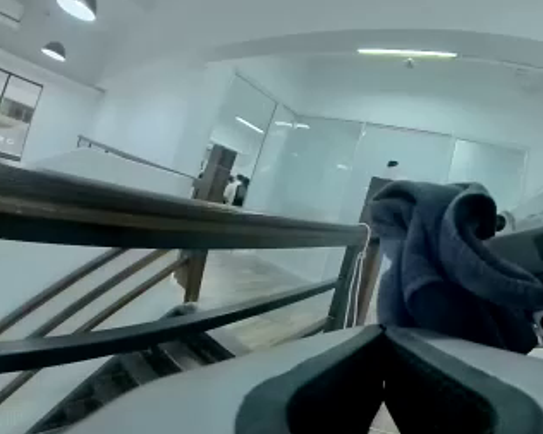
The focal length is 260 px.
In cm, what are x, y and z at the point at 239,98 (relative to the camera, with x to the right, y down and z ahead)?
(-47.6, -150.3, 334.6)

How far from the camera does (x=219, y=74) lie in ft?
9.585

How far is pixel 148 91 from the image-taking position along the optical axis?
328.9 centimetres

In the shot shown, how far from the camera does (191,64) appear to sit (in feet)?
9.080

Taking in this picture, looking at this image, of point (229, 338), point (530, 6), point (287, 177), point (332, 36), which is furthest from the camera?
point (287, 177)

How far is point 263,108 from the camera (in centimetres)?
361.0

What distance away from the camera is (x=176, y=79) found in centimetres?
293.7

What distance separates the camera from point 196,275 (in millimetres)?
2116

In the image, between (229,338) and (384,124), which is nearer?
(229,338)

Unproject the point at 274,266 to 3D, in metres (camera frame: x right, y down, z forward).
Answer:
(0.020, 0.695, 3.756)

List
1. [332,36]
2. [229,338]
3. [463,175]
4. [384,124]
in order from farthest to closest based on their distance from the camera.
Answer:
1. [384,124]
2. [463,175]
3. [229,338]
4. [332,36]

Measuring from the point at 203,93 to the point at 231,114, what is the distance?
0.526 metres

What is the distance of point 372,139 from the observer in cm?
303.9

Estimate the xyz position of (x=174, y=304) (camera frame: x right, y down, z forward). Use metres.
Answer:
(-0.761, 0.652, 2.064)

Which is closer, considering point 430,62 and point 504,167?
point 504,167

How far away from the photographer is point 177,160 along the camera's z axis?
2984mm

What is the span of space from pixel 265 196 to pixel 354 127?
1.629 meters

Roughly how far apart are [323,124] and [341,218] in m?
1.393

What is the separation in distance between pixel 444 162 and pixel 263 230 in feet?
9.075

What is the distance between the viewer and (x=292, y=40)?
1.653 m

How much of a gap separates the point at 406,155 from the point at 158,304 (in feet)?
9.410

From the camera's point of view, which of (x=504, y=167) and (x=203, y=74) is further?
(x=203, y=74)

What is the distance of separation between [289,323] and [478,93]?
3229 millimetres
